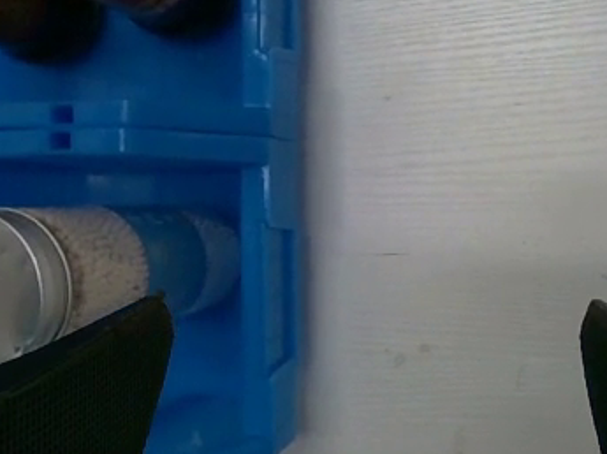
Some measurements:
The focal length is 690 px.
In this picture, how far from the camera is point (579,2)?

Maybe 32.1 centimetres.

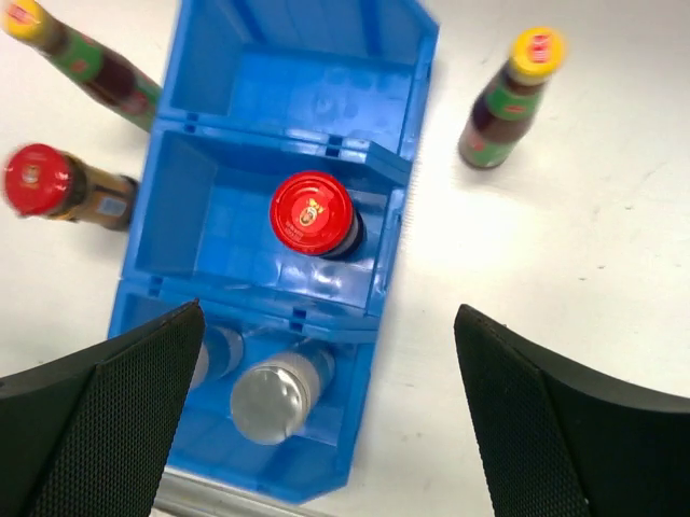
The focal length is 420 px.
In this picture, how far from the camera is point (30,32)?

Maybe 32.4 centimetres.

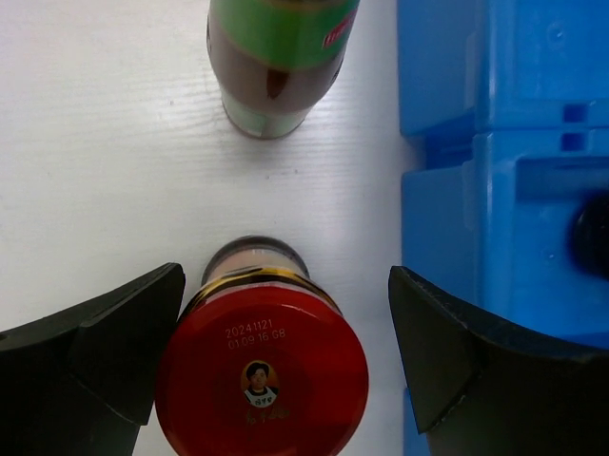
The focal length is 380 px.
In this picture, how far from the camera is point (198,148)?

Maybe 23.3 centimetres.

